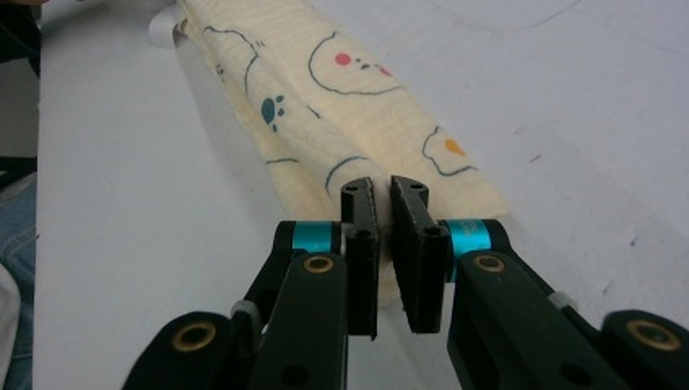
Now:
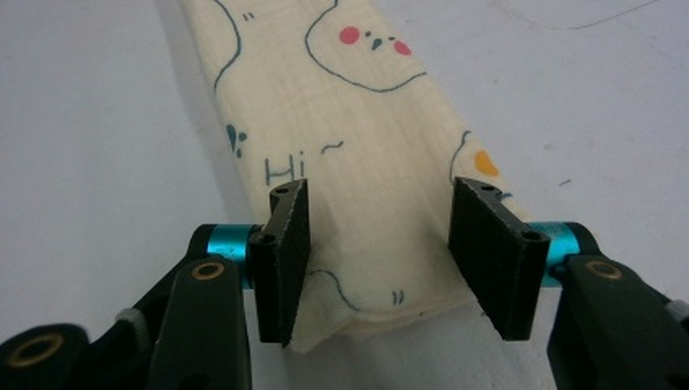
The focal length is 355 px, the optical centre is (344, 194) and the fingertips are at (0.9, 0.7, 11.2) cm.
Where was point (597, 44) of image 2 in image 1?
[555, 35]
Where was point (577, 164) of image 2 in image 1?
[545, 141]
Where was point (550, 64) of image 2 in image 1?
[513, 61]
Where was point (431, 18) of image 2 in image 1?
[406, 46]
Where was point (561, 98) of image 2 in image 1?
[526, 88]
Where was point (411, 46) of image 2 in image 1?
[392, 71]
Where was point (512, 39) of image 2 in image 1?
[478, 47]
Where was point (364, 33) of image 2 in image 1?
[355, 59]
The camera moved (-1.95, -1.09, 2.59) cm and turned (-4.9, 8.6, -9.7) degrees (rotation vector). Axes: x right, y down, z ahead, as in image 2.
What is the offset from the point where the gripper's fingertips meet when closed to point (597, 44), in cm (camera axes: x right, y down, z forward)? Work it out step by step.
Same point in image 1: (555, 35)
Lens distortion: small
Without the rotation = (555, 35) rotated by (4.9, -8.6, 9.7) degrees = (519, 44)
Shift in x = 519 - 597 = -78 px
Pixels from centre = 519 - 344 = 175 px
Depth = (focal length × move right - pixels from centre × move ahead) / shift = (355 × (-1.95) - 175 × 2.59) / (-78) = (-692.25 - 453.25) / (-78) = -1145.5 / (-78) = 14.7 cm
Right of the camera ≈ 10.6 cm
Down from the camera ≈ -6.3 cm
Offset = (right, down, depth) - fingertips = (10.6, -6.3, 14.7) - (0.9, 0.7, 11.2) = (9.7, -7.0, 3.5) cm
Between the fingers? no
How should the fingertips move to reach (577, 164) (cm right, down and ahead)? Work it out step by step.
Same point in image 1: (545, 141)
Lens distortion: small
Without the rotation = (545, 141) rotated by (4.9, -8.6, 9.7) degrees = (490, 143)
Shift in x = 490 - 577 = -87 px
Pixels from centre = 490 - 344 = 146 px
Depth = (focal length × move right - pixels from centre × move ahead) / shift = (355 × (-1.95) - 146 × 2.59) / (-87) = (-692.25 - 378.14) / (-87) = -1070.39 / (-87) = 12.3 cm
Right of the camera = (x - centre x) × depth / focal length = (577 - 344) × 12.3 / 355 = 8.1 cm
Down from the camera = (y - centre y) × depth / focal length = (164 - 194) × 12.3 / 355 = -1.0 cm
Offset = (right, down, depth) - fingertips = (8.1, -1.0, 12.3) - (0.9, 0.7, 11.2) = (7.2, -1.7, 1.1) cm
Between the fingers? no
